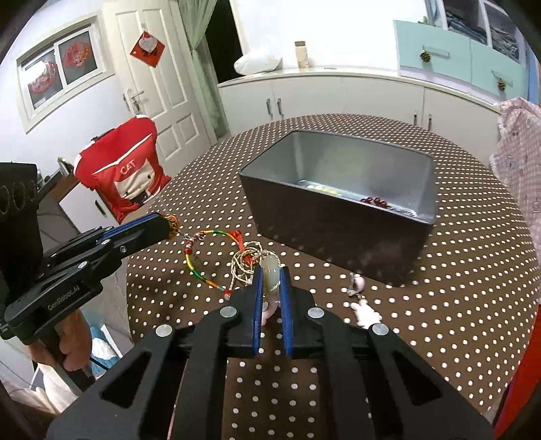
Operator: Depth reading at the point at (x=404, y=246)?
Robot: That's 0.105 meters.
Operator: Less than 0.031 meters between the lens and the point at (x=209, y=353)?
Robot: No.
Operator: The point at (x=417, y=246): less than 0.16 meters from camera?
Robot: Yes.
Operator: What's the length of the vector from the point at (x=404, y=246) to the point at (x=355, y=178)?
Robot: Approximately 0.110 meters.
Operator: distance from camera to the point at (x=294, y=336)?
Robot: Depth: 0.068 meters.
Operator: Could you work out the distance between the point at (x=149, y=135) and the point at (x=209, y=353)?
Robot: 1.017 meters or so.
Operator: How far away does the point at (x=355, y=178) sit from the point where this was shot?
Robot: About 0.198 meters from the camera.
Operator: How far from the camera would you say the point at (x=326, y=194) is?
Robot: That's 0.117 meters.
